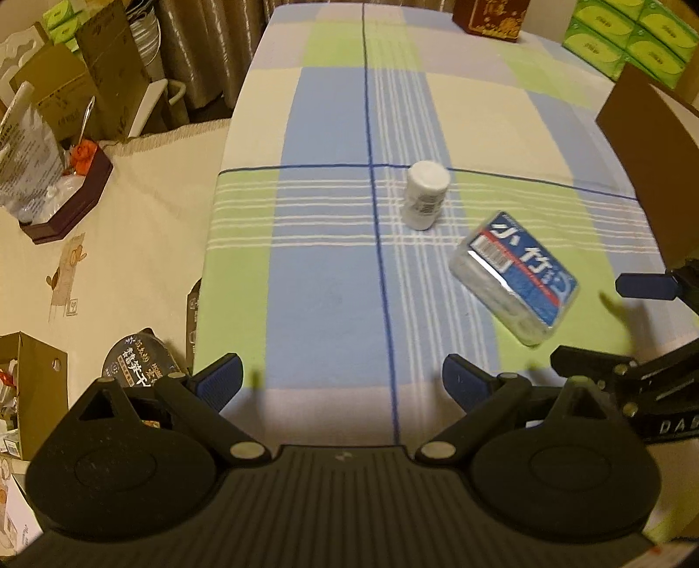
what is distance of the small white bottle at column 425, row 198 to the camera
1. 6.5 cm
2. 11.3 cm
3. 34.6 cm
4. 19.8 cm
4.
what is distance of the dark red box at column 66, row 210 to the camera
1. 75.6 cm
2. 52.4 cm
2.
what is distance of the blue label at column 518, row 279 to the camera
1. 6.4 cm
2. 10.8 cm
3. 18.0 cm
3.
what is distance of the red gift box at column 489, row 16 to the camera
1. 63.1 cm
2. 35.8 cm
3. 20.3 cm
2.
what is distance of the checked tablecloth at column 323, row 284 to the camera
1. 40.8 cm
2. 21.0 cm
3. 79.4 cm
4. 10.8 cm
2.
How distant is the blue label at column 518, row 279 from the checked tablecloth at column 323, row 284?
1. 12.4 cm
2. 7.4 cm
1.
